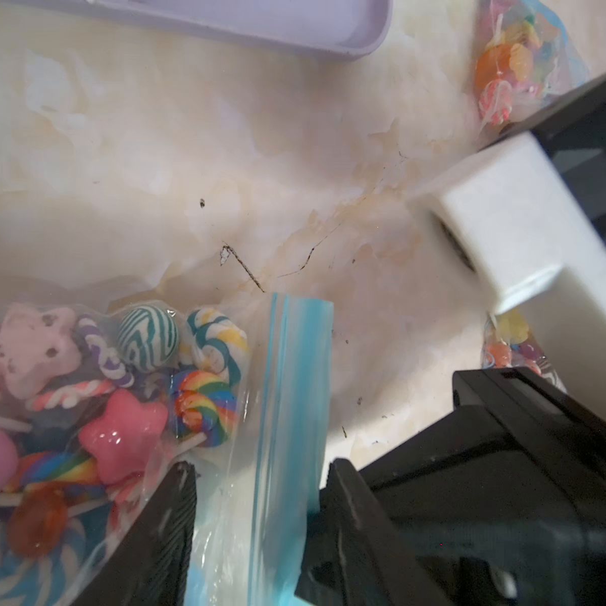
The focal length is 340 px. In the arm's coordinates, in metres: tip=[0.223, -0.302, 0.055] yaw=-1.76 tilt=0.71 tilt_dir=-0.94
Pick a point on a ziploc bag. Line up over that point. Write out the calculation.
Ziploc bag: pixel (160, 394)
Where the gripper would land: (199, 435)
Gap right in the image ≈ -0.020 m
Gap up in the image ≈ 0.022 m
Image right, in the arm's axes = (cos(yaw), sin(yaw)) = (cos(-1.76), sin(-1.76)) = (-0.188, -0.982)
Image up, in the arm's axes = (-sin(yaw), cos(yaw)) = (0.982, -0.188)
Move = gap right * image right + gap up * image up = -0.020 * (-0.188, -0.982) + 0.022 * (0.982, -0.188) = (0.025, 0.016) m
Target = tip + move = (0.223, -0.302) + (0.025, 0.016) = (0.248, -0.286) m
Distance to move = sqrt(0.025^2 + 0.016^2) = 0.030 m
Lined up already (within 0.02 m)? 0.030 >= 0.02, so no
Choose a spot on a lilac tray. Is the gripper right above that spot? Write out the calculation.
Lilac tray: pixel (322, 28)
Where the gripper would land: (199, 435)
Gap right in the image ≈ 0.056 m
Gap up in the image ≈ 0.168 m
Image right, in the arm's axes = (cos(yaw), sin(yaw)) = (cos(-1.76), sin(-1.76)) = (-0.188, -0.982)
Image up, in the arm's axes = (-sin(yaw), cos(yaw)) = (0.982, -0.188)
Move = gap right * image right + gap up * image up = 0.056 * (-0.188, -0.982) + 0.168 * (0.982, -0.188) = (0.154, -0.087) m
Target = tip + move = (0.223, -0.302) + (0.154, -0.087) = (0.377, -0.389) m
Distance to move = sqrt(0.154^2 + (-0.087)^2) = 0.177 m
Lined up (within 0.02 m)? 0.177 >= 0.02, so no
